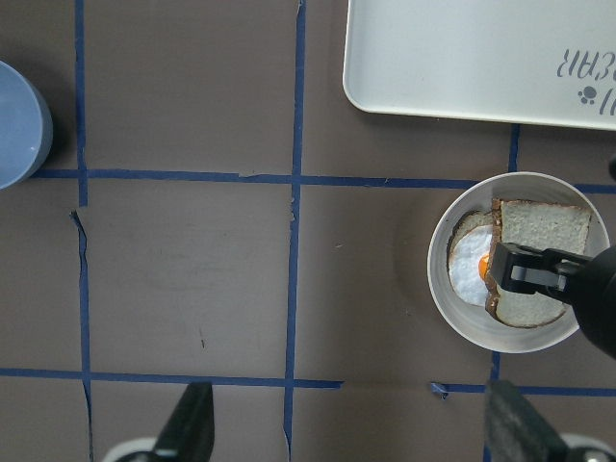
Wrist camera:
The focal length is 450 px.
**I need to line up with the bread at (540, 225). How far sideways? Roughly is fine.**
right: 0.23 m

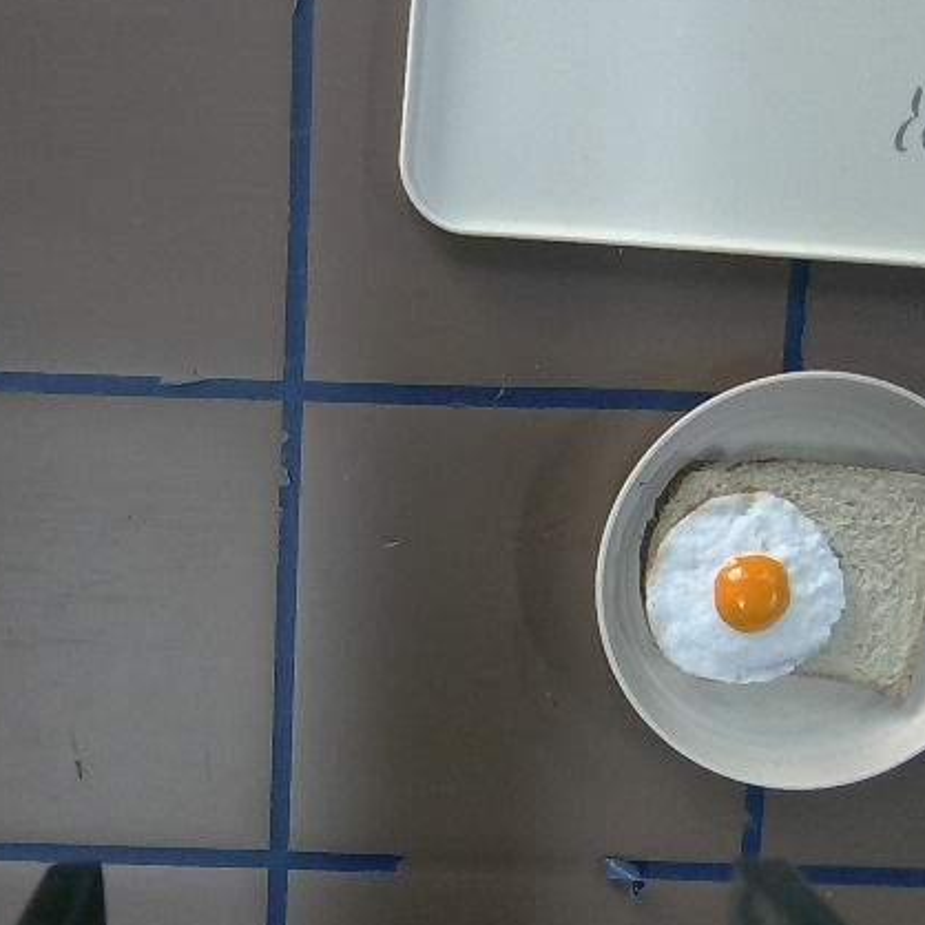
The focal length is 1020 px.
**I need to line up with the bread. How far sideways? Roughly is fine.**
right: 0.25 m

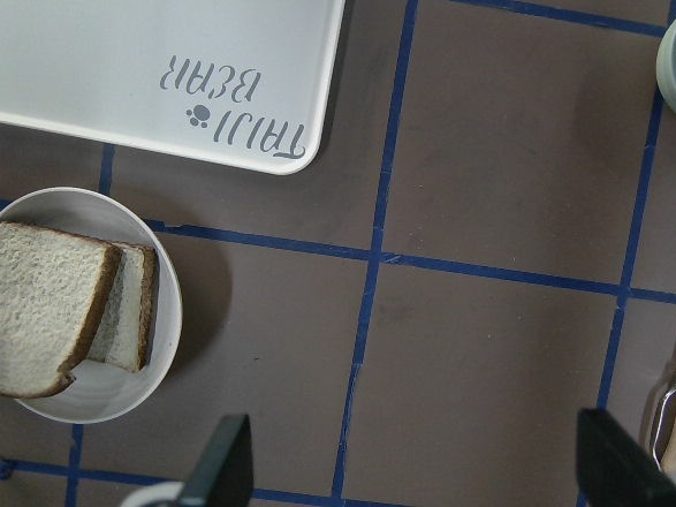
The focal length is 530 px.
**I need to line up with the bread at (58, 275). How far sideways? Roughly is fine.**
left: 0.28 m

